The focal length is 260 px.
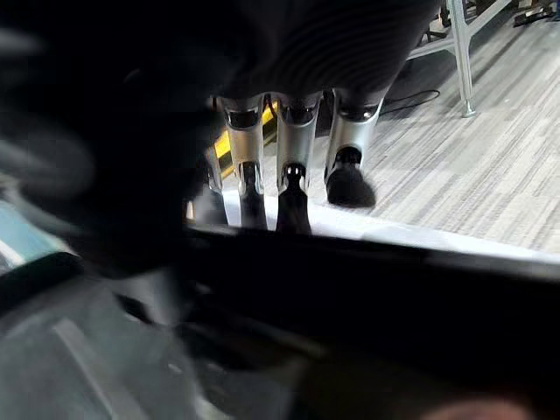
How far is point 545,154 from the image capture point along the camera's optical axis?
2.372ft

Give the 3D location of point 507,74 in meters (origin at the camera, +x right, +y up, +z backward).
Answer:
(1.049, 0.655, -1.168)

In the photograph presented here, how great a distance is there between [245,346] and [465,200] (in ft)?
2.731

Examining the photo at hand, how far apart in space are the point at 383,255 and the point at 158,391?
0.132m

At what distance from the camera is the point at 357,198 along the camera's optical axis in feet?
0.277

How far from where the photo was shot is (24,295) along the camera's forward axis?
0.158 metres

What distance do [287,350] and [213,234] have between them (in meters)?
0.046

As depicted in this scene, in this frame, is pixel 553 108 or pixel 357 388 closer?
pixel 357 388

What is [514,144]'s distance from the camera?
2.658ft

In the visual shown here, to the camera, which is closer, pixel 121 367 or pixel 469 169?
pixel 121 367

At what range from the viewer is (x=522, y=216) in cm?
60.8

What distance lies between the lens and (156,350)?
0.136 metres

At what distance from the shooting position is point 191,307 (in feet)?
0.262

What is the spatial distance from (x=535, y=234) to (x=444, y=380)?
720 mm

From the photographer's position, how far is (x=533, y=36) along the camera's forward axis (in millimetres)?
1372

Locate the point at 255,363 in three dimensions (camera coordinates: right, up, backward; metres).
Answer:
(-0.007, -0.057, -0.105)

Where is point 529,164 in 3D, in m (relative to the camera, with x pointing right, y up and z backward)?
(0.707, 0.153, -0.721)

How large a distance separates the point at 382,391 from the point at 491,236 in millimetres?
725

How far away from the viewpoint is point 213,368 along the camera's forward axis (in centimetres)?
11.6

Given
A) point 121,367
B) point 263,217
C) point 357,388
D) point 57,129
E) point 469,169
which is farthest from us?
point 469,169

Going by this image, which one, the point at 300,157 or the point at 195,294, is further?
the point at 300,157

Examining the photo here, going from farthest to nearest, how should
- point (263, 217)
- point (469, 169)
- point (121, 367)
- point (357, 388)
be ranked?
point (469, 169), point (121, 367), point (263, 217), point (357, 388)
